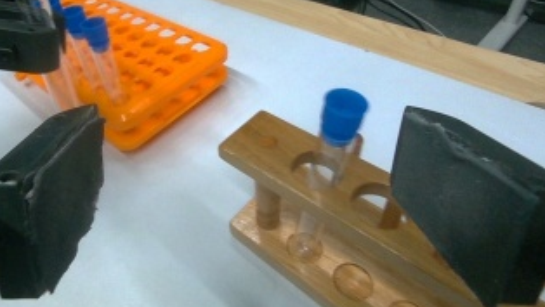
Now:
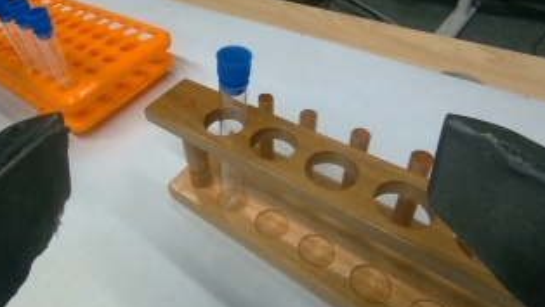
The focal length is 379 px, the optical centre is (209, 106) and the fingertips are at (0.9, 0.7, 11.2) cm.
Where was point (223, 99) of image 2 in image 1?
[323, 148]
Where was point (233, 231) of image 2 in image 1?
[306, 285]
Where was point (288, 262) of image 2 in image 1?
out of view
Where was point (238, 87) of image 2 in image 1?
[345, 139]
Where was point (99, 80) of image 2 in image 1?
[153, 96]
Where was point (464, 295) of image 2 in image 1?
out of view
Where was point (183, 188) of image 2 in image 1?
[247, 227]
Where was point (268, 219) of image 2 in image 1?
[348, 275]
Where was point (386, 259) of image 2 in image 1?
out of view
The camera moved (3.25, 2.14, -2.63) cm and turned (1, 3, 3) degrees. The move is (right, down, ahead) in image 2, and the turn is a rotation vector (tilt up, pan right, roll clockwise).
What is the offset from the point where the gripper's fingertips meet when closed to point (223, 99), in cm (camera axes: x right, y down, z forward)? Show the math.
In image 1: (323, 148)
Lens distortion: small
With the camera's turn undone = (323, 148) rotated by (-1, -3, -3) degrees = (304, 149)
Disparity in x = 304 - 223 = 81 px
Pixels from centre = 304 - 209 = 95 px
Depth = (focal length * move right - pixels from centre * move ahead) / disparity = (379 * 3.25 - 95 * (-2.63)) / 81 = (1231.75 - (-249.85)) / 81 = 1481.6 / 81 = 18.3 cm
Right of the camera = (x - centre x) * depth / focal length = (223 - 209) * 18.3 / 379 = 0.7 cm
Down from the camera = (y - centre y) * depth / focal length = (99 - 106) * 18.3 / 379 = -0.3 cm
Offset = (right, down, depth) - fingertips = (0.7, -0.3, 18.3) - (0.9, 0.7, 11.2) = (-0.2, -1.0, 7.1) cm
Would the fingertips close on that exact spot? no
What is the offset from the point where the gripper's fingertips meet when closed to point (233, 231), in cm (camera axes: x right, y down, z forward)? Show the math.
In image 1: (306, 285)
Lens distortion: small
With the camera's turn undone = (306, 285) rotated by (-1, -3, -3) degrees = (295, 286)
Disparity in x = 295 - 233 = 62 px
Pixels from centre = 295 - 209 = 86 px
Depth = (focal length * move right - pixels from centre * move ahead) / disparity = (379 * 3.25 - 86 * (-2.63)) / 62 = (1231.75 - (-226.18)) / 62 = 1457.93 / 62 = 23.5 cm
Right of the camera = (x - centre x) * depth / focal length = (233 - 209) * 23.5 / 379 = 1.5 cm
Down from the camera = (y - centre y) * depth / focal length = (231 - 106) * 23.5 / 379 = 7.8 cm
Offset = (right, down, depth) - fingertips = (1.5, 7.8, 23.5) - (0.9, 0.7, 11.2) = (0.6, 7.1, 12.3) cm
Would the fingertips close on that exact spot? no
